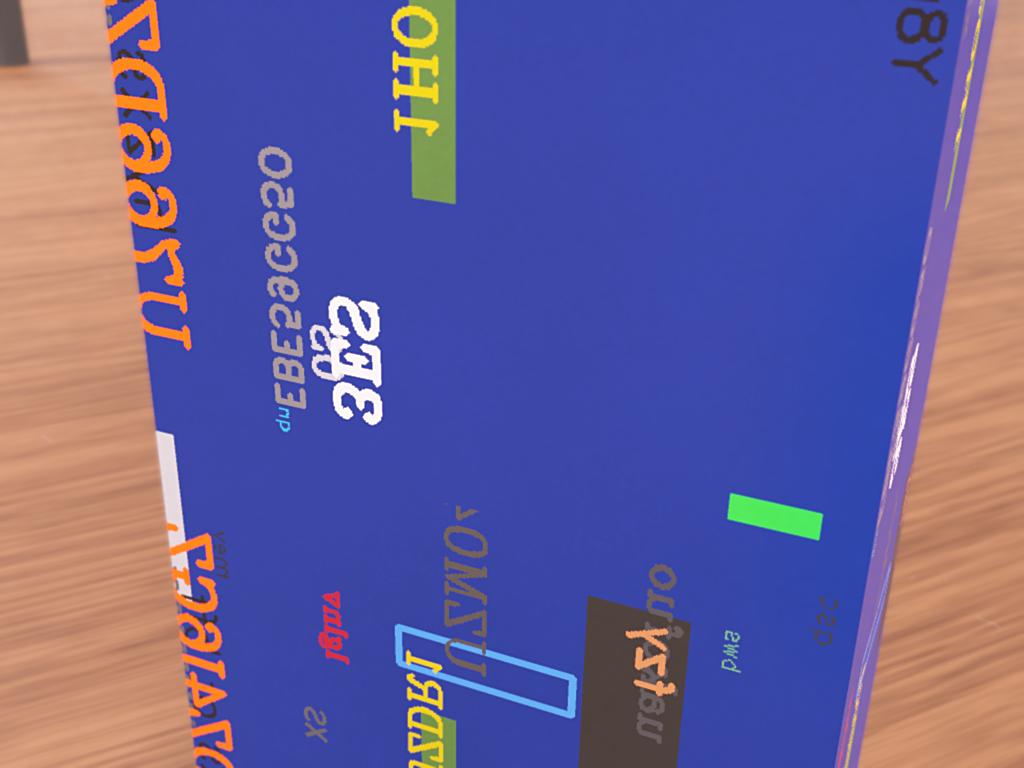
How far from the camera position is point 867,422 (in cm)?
12.3

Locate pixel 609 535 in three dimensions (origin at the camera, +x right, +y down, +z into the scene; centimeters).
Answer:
(1.1, 1.7, 14.1)

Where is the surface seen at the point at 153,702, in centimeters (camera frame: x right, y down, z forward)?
(-7.7, 6.8, 26.3)

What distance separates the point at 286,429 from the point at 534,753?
5.3 cm

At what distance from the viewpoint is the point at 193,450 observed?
163 mm

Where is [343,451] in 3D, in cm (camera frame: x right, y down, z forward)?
(-2.1, 0.8, 15.3)

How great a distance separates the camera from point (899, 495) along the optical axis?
0.16 meters

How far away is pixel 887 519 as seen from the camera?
0.14m

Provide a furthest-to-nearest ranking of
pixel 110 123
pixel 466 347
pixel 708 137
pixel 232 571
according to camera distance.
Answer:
pixel 110 123, pixel 232 571, pixel 466 347, pixel 708 137

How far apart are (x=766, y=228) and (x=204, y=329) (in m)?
0.07

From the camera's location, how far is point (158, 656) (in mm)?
277

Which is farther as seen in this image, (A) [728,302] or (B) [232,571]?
(B) [232,571]

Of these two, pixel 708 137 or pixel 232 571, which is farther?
pixel 232 571

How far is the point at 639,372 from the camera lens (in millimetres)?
131

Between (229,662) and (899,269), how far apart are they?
0.11 meters

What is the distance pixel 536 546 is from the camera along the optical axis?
14.6 centimetres

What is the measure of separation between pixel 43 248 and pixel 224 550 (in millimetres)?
394

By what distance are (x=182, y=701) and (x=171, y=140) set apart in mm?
156

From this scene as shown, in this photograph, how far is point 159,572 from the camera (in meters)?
0.31

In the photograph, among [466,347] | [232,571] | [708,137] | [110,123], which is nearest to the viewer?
[708,137]

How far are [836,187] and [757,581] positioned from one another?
45 mm

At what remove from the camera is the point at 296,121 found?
136mm

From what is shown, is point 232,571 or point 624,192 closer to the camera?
point 624,192
